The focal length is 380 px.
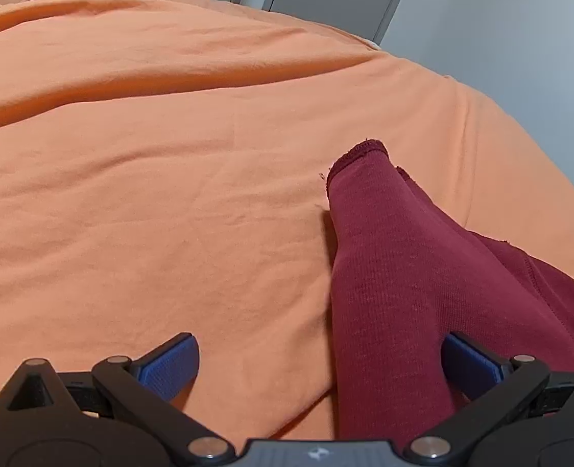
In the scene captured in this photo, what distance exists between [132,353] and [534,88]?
2041mm

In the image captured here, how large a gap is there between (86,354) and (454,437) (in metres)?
0.141

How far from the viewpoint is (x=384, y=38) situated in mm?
2504

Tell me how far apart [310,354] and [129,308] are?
84 millimetres

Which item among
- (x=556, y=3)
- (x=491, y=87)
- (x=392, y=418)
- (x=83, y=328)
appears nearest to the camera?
(x=392, y=418)

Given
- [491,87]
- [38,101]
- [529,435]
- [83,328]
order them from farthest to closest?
[491,87] → [38,101] → [83,328] → [529,435]

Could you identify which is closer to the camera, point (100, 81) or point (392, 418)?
point (392, 418)

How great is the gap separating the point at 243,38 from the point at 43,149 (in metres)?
0.353

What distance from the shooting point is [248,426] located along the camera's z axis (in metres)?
0.138

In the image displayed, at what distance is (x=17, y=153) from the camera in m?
0.203

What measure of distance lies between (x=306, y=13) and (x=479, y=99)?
2.188m

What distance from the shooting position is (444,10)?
231.4cm

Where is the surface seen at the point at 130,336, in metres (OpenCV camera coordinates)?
(-0.068, 0.044, 0.151)

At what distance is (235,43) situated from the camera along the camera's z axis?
0.452 meters

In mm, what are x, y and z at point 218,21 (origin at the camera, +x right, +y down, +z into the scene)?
(-111, -326, 517)

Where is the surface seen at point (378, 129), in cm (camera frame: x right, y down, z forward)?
(10.0, -11.6, 40.4)

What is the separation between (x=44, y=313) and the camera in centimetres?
14.3

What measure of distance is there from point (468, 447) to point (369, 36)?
9.577 ft

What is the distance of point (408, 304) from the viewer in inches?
5.24

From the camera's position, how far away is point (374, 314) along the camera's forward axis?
13.3 centimetres

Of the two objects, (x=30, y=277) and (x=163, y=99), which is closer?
(x=30, y=277)

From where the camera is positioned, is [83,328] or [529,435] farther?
[83,328]

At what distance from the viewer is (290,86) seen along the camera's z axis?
16.48 inches
